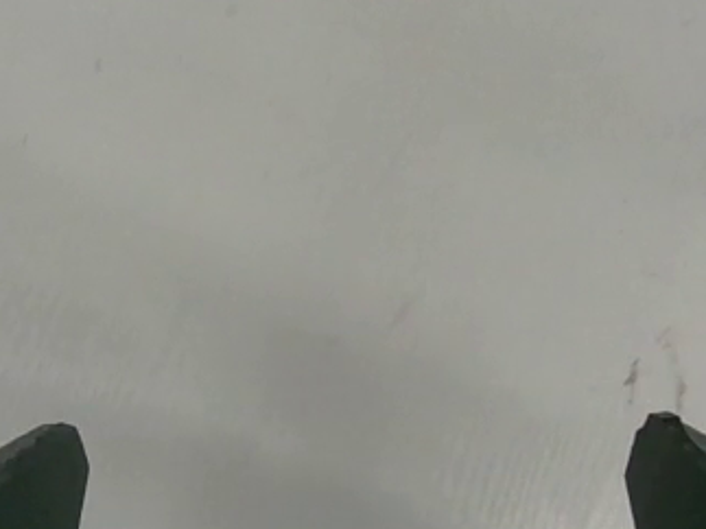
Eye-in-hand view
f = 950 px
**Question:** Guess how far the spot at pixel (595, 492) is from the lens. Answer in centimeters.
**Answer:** About 30.7 cm from the camera.

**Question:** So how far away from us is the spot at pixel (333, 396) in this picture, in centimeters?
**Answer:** It's about 31.3 cm away.

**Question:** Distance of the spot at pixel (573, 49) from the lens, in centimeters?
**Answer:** Estimated at 33.7 cm.

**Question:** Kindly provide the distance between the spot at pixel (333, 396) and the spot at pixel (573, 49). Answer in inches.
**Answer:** roughly 5.9 in

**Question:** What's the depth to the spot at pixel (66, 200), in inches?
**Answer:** The spot at pixel (66, 200) sits about 12.9 in away.

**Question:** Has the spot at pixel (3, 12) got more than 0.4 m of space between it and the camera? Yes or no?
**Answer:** no

